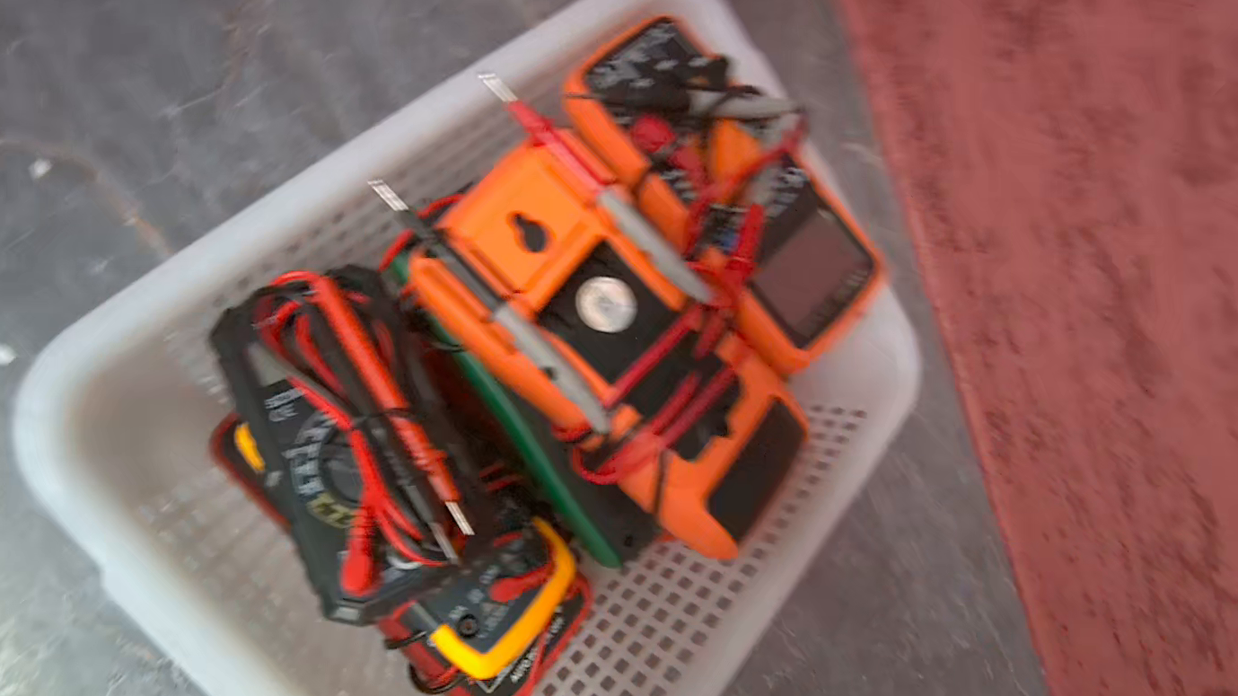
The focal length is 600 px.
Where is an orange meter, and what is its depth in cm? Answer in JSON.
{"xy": [569, 279], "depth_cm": 23.1}
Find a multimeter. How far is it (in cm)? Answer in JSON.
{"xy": [671, 126], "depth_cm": 26.9}
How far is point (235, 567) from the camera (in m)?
0.232
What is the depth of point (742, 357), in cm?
24.6
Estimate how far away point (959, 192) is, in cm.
50.6
